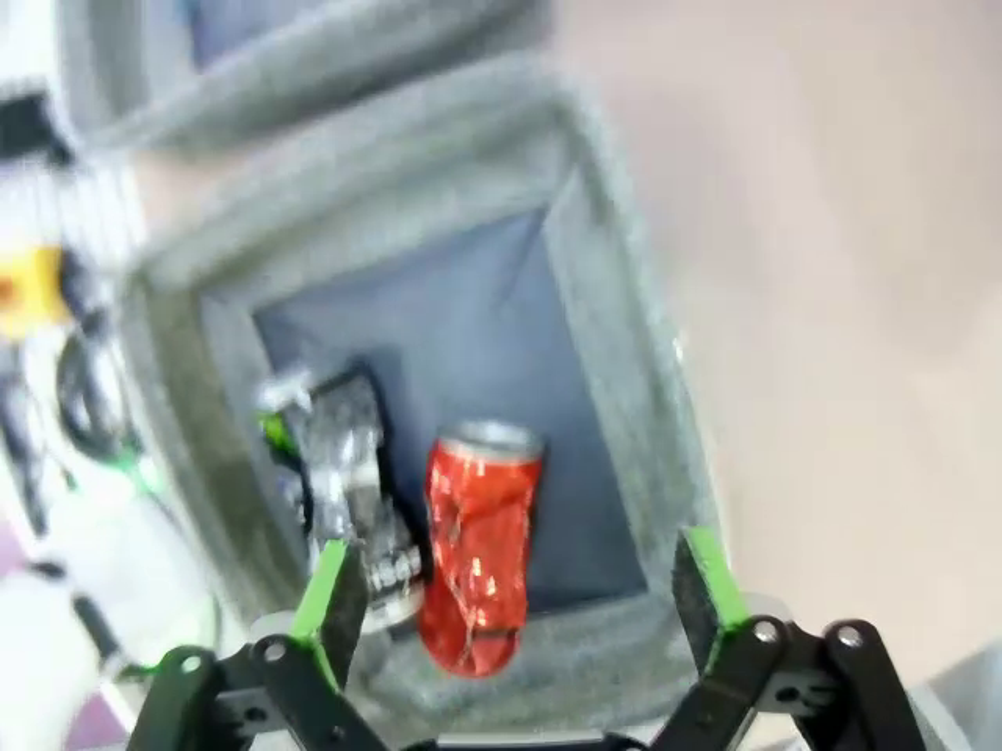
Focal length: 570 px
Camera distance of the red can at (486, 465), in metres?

I'd estimate 0.263 m.

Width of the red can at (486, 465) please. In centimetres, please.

About 4.7 cm across.

